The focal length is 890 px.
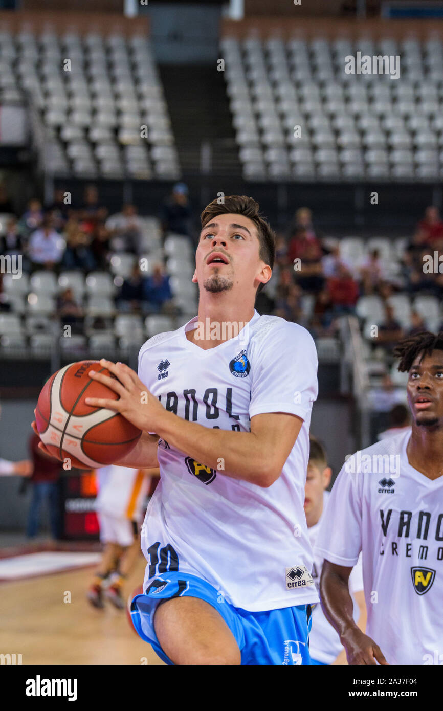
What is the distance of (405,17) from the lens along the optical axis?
2270cm

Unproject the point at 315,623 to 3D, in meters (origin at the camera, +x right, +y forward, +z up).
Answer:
(0.43, 4.07, -1.22)

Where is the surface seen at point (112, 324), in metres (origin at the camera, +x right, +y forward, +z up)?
(-1.47, 12.05, 0.43)

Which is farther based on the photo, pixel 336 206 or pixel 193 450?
pixel 336 206

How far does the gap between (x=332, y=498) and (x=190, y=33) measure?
2040cm

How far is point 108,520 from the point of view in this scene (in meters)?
8.18

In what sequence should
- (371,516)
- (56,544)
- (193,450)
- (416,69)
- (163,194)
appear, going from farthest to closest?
(416,69)
(163,194)
(56,544)
(371,516)
(193,450)

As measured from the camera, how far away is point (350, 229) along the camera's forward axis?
16.9 m

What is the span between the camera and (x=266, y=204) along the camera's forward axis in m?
16.5

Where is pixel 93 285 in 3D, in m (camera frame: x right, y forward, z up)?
(-1.90, 13.16, 1.03)

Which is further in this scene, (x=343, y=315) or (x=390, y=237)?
(x=390, y=237)

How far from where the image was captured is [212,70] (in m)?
21.2

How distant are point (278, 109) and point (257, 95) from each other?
31.3 inches

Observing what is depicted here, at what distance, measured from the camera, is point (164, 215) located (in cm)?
1456

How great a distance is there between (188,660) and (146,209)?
14500 millimetres

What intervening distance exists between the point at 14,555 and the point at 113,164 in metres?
8.66

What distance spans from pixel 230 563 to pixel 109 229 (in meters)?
11.5

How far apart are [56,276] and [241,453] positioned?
11.1 metres

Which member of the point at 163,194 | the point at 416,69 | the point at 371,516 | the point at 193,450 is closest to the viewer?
the point at 193,450

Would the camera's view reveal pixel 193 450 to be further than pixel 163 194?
No

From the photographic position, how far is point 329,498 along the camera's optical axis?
353cm

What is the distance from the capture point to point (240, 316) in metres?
3.10

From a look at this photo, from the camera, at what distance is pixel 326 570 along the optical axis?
137 inches
